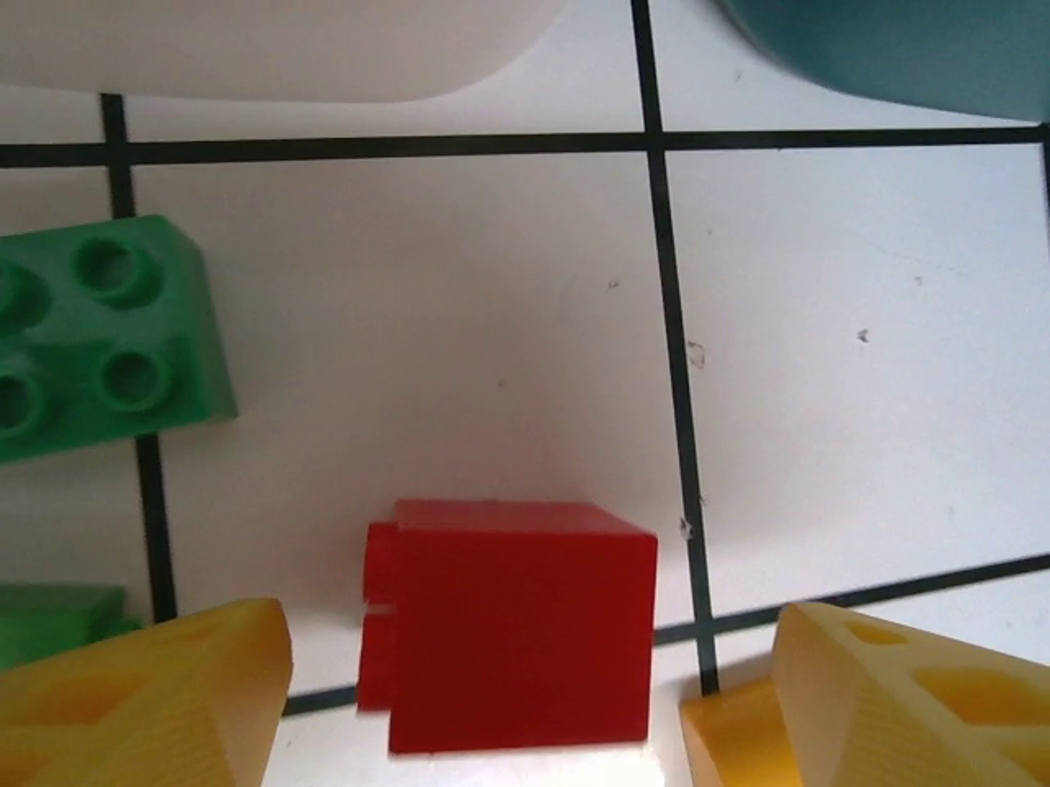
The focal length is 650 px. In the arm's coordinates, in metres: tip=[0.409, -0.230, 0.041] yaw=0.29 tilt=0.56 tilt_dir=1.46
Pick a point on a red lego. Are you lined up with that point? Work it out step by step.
Red lego: at (522, 623)
Going straight down, the gripper lands at: (531, 633)
Offset right in the image ≈ -0.002 m
Offset up in the image ≈ 0.002 m
Image right, in the arm's axes = (cos(yaw), sin(yaw)) = (cos(0.29), sin(0.29)) = (0.958, 0.286)
Image up, in the arm's axes = (-sin(yaw), cos(yaw)) = (-0.286, 0.958)
Move = offset right × image right + offset up × image up = -0.002 × (0.958, 0.286) + 0.002 × (-0.286, 0.958) = (-0.002, 0.001) m
New position = tip + move = (0.409, -0.230) + (-0.002, 0.001) = (0.407, -0.229) m
Distance to move = √((-0.002)² + 0.001²) = 0.002 m
Lined up (within 0.02 m)? 0.002 < 0.02, so yes
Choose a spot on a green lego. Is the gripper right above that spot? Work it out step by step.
Green lego: at (100, 336)
Going straight down, the gripper lands at: (531, 633)
Offset right in the image ≈ -0.060 m
Offset up in the image ≈ 0.043 m
Image right, in the arm's axes = (cos(yaw), sin(yaw)) = (cos(0.29), sin(0.29)) = (0.958, 0.286)
Image up, in the arm's axes = (-sin(yaw), cos(yaw)) = (-0.286, 0.958)
Move = offset right × image right + offset up × image up = -0.060 × (0.958, 0.286) + 0.043 × (-0.286, 0.958) = (-0.070, 0.024) m
New position = tip + move = (0.409, -0.230) + (-0.070, 0.024) = (0.339, -0.206) m
Distance to move = √((-0.070)² + 0.024²) = 0.074 m
Lined up (within 0.02 m)? 0.074 ≥ 0.02, so no
